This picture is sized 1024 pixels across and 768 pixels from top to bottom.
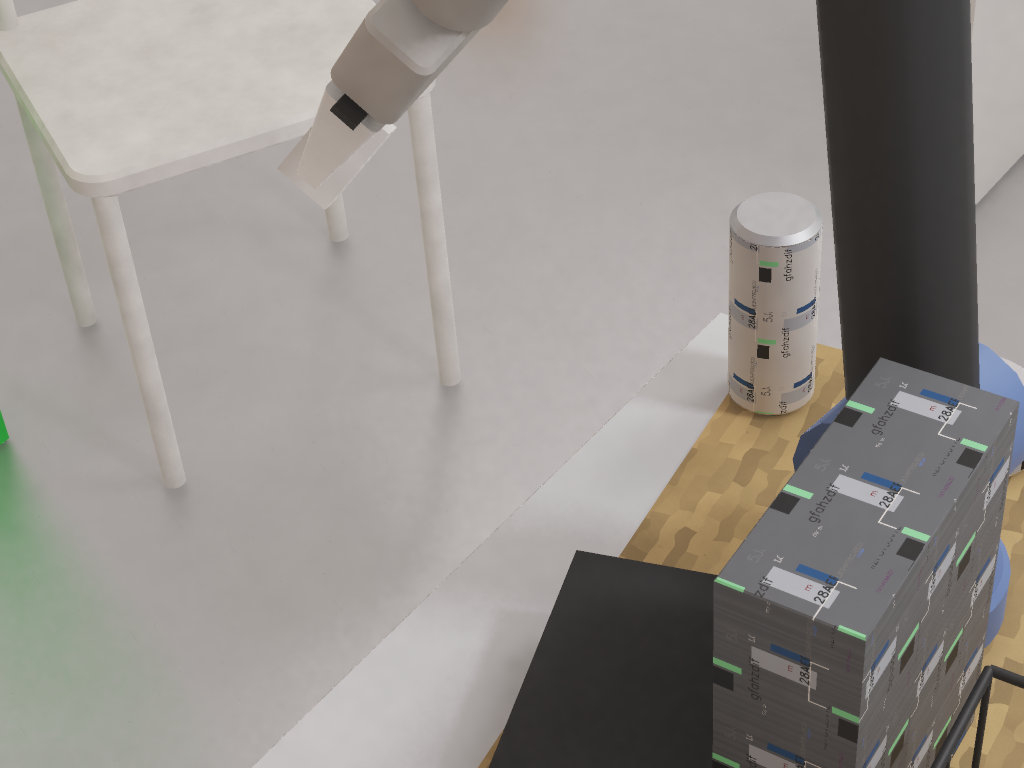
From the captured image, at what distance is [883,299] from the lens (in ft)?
2.79

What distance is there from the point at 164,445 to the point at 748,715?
5.116 ft

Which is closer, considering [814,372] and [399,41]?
[399,41]

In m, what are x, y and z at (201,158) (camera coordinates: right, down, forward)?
(-0.341, -0.248, 2.031)

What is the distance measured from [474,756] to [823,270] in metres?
1.69

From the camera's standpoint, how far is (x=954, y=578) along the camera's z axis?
0.80 metres

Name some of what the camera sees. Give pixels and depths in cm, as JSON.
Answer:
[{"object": "can", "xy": [773, 302], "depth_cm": 106.8}]

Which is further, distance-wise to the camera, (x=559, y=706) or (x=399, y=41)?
(x=399, y=41)

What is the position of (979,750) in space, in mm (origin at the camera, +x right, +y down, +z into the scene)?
(209, 164, 824)

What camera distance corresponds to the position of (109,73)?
2162mm

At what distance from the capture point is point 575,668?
3.009 feet

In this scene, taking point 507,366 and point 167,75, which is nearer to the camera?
point 167,75

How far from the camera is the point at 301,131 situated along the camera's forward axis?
207.1 cm

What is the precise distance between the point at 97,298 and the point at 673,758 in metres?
1.88

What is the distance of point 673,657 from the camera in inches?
36.16

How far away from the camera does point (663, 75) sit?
9.738 feet

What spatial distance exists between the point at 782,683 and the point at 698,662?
170 millimetres

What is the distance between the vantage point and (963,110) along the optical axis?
805 millimetres
